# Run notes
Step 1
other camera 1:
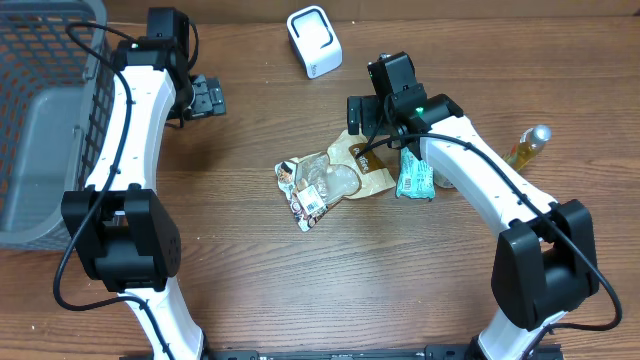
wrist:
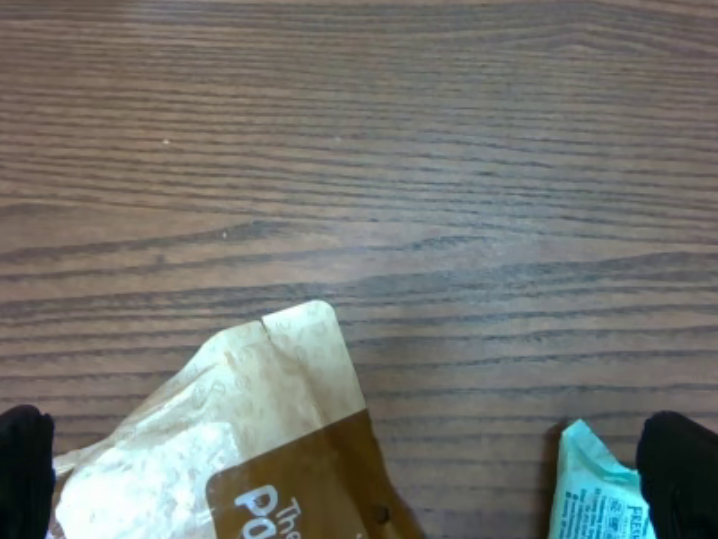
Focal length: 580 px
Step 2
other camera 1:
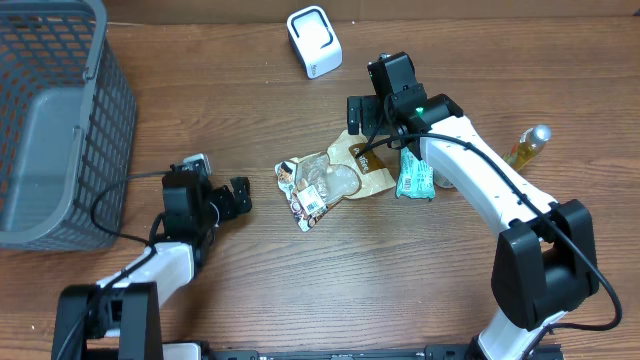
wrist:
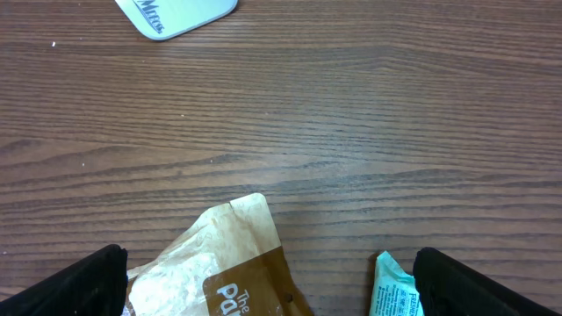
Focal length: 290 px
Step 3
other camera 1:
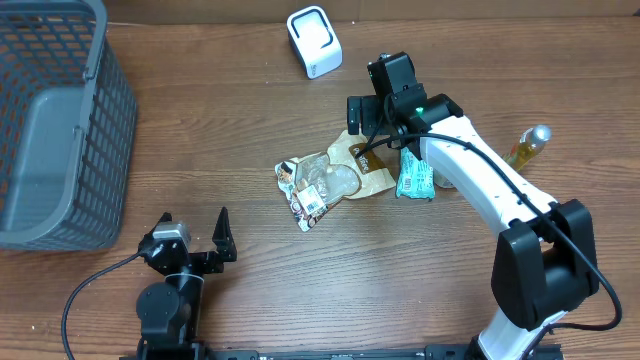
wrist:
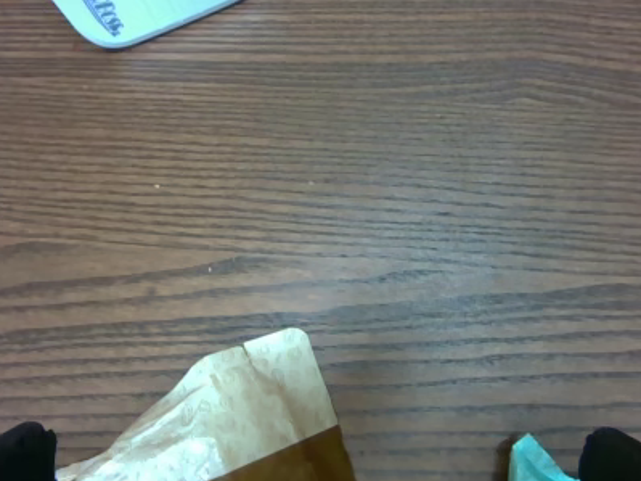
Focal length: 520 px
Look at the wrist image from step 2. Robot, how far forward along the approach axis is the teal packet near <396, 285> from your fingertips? 2.3 inches
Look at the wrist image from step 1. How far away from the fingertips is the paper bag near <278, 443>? 4.4 inches
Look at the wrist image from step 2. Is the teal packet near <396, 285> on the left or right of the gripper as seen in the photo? right
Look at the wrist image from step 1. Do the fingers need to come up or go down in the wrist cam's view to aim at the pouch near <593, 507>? down
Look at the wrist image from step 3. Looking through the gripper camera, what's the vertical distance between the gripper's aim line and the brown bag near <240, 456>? down: 3.0 inches
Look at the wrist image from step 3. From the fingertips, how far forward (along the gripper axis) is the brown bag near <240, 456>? 2.9 inches
